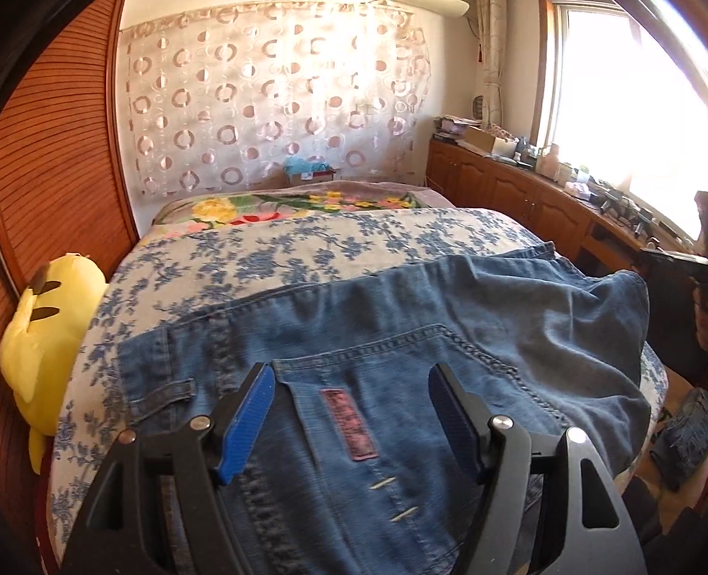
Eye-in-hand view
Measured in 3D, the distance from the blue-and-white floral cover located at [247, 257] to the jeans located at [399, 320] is 20 cm.
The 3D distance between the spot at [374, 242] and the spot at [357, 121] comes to 184 cm.
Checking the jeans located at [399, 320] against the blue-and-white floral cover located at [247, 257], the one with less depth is the jeans.
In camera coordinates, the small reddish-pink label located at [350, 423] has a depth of 13 cm.
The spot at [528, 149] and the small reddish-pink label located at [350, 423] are 205 cm apart.
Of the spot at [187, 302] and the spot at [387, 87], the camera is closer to the spot at [187, 302].
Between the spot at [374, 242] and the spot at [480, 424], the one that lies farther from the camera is the spot at [374, 242].
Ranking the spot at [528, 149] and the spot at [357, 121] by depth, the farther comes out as the spot at [357, 121].
